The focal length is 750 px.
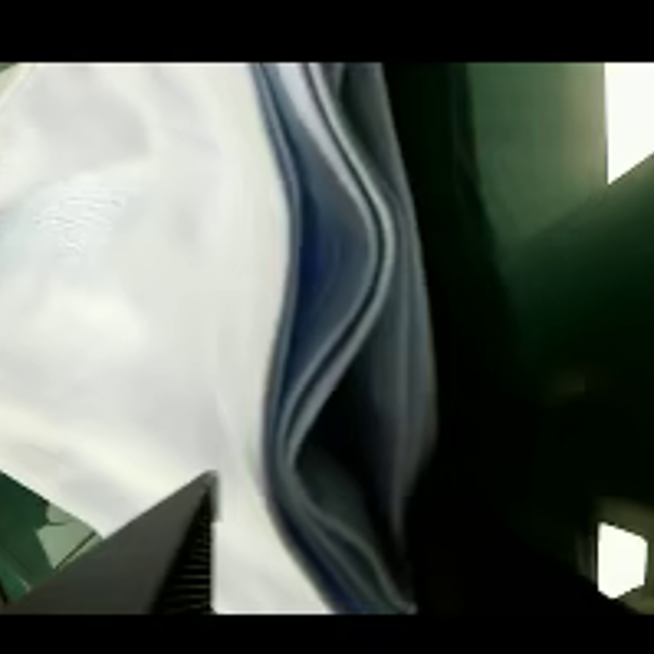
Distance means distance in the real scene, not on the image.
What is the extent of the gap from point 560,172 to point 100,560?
0.315 ft

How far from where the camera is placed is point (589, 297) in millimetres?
128

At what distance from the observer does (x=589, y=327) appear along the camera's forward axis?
13.0cm

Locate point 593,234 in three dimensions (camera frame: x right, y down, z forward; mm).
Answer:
(42, -15, 125)

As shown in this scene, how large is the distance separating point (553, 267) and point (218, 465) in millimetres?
98

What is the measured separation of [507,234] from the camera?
0.132 meters

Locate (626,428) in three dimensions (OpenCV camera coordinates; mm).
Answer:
(51, 17, 131)

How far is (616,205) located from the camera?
0.129 m

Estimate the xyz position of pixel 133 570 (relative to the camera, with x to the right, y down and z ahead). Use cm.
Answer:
(-3.0, 3.8, 11.3)

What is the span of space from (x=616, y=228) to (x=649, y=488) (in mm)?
45

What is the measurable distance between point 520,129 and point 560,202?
0.013 m

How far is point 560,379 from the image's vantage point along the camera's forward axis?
13.4cm

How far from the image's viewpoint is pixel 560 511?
14.2 centimetres

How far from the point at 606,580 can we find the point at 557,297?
55 millimetres

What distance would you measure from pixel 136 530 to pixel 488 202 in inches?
3.28

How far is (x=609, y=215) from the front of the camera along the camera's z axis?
0.425ft

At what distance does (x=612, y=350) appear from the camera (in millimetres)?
128

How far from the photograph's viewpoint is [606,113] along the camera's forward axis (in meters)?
0.126
